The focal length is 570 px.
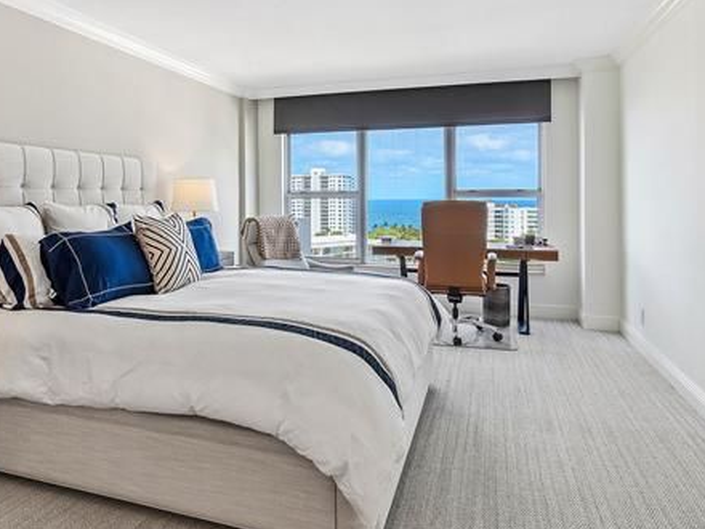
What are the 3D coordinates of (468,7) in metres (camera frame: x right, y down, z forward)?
(0.72, -1.64, 3.64)

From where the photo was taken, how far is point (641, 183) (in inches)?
177

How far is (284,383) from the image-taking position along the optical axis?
6.15 feet

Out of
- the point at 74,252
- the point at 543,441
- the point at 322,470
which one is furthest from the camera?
the point at 543,441

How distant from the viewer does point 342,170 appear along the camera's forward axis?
638cm

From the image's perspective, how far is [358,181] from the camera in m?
6.35

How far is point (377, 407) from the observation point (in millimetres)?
1859

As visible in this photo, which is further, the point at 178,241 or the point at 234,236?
the point at 234,236

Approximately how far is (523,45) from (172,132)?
116 inches

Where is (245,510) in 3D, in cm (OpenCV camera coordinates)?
(-37, 82, 198)

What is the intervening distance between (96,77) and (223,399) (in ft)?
9.23

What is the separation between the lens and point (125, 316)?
2209 millimetres

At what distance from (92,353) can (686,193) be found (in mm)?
3269

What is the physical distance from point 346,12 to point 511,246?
2871 millimetres

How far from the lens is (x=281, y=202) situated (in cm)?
644

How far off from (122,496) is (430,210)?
316 centimetres

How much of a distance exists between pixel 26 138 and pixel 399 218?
400 centimetres

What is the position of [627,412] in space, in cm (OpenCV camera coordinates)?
(144, 78, 335)

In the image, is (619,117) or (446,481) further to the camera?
(619,117)

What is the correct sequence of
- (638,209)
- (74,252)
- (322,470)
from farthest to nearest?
1. (638,209)
2. (74,252)
3. (322,470)

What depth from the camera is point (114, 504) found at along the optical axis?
2195 mm

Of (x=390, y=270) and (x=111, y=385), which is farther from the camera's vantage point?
(x=390, y=270)

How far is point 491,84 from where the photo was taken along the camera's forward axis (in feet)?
18.5
